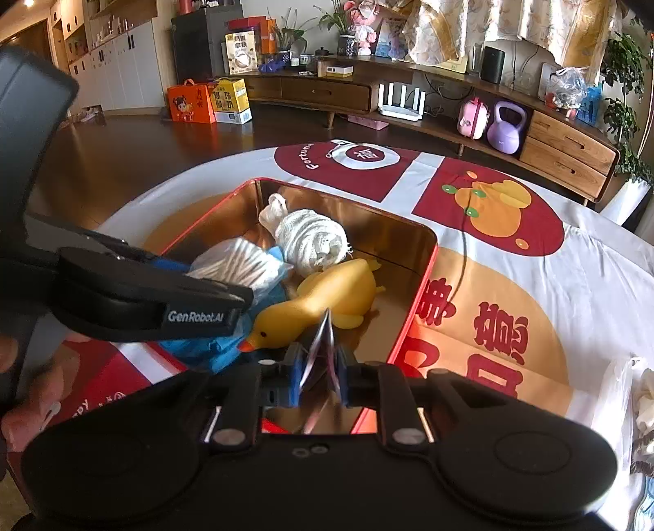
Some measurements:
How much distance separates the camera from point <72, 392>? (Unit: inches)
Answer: The camera is 7.3 in from point <72, 392>.
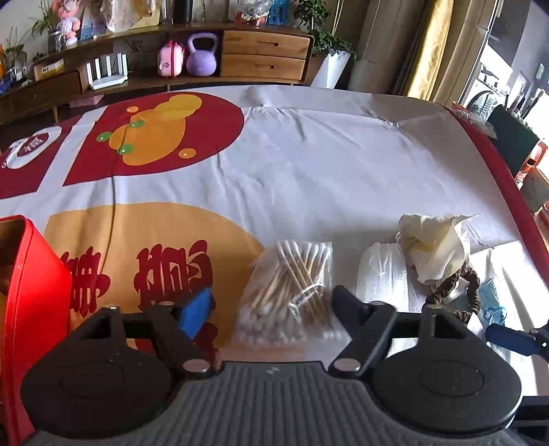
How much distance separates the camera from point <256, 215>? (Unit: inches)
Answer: The camera is 8.4 in from point <256, 215>.
